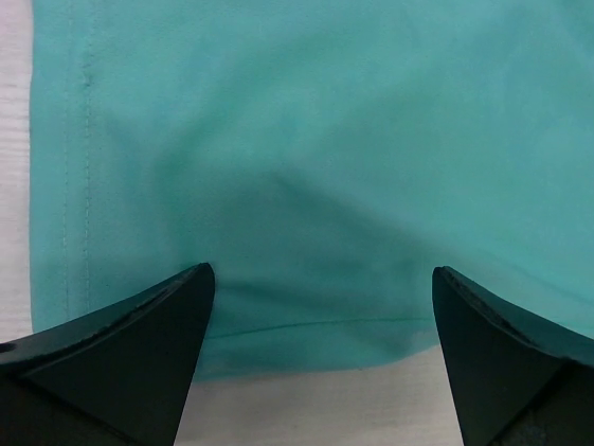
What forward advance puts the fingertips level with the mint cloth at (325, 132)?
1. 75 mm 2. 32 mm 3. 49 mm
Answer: 3.
